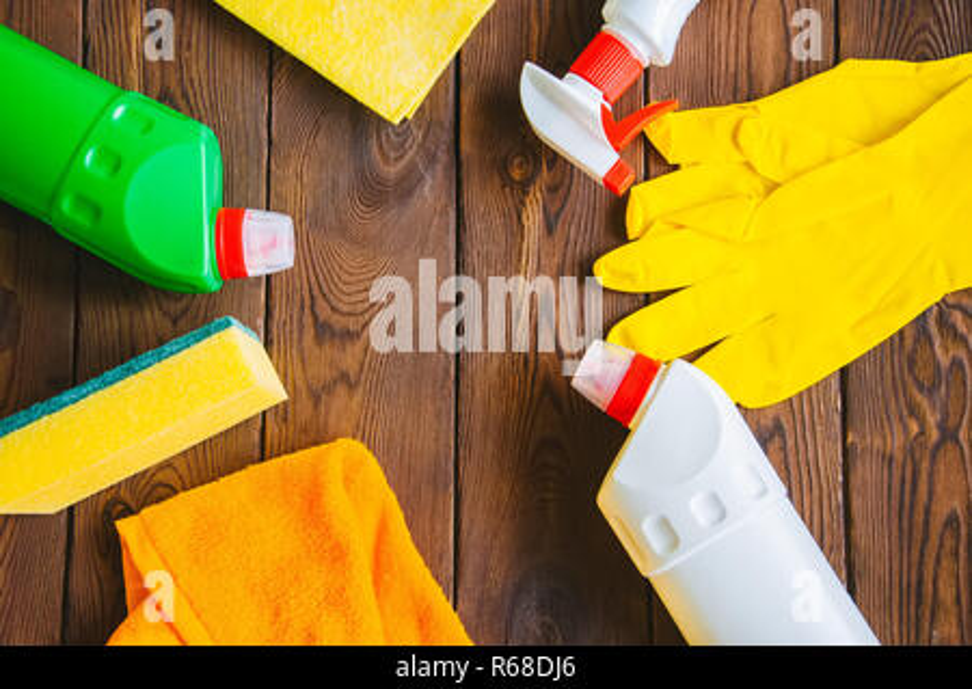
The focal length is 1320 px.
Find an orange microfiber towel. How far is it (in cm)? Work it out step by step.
Location: (281, 562)
Endpoints: (126, 562), (424, 562)
Size in the image = 424 - 126 = 298 px
True size ≈ 16.3 cm
Distance = focal length * true size / size in the image = 1320 * 16.3 / 298 = 72.2 cm
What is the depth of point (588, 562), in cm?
75.0
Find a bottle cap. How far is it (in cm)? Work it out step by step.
Location: (614, 379)
Endpoints: (582, 361), (644, 396)
Size in the image = sqrt((644 - 582)^2 + (396 - 361)^2) = 71 px
True size ≈ 3.8 cm
Distance = focal length * true size / size in the image = 1320 * 3.8 / 71 = 70.6 cm
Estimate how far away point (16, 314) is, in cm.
74.9
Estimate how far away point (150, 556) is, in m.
0.719
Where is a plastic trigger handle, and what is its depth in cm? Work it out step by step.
Location: (631, 124)
Endpoints: (605, 132), (677, 104)
Size in the image = sqrt((677 - 605)^2 + (132 - 104)^2) = 77 px
True size ≈ 4.2 cm
Distance = focal length * true size / size in the image = 1320 * 4.2 / 77 = 72.0 cm
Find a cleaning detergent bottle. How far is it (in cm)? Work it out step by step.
Location: (711, 512)
Endpoints: (595, 344), (802, 644)
Size in the image = sqrt((802 - 595)^2 + (644 - 344)^2) = 364 px
True size ≈ 19.0 cm
Distance = focal length * true size / size in the image = 1320 * 19.0 / 364 = 68.9 cm
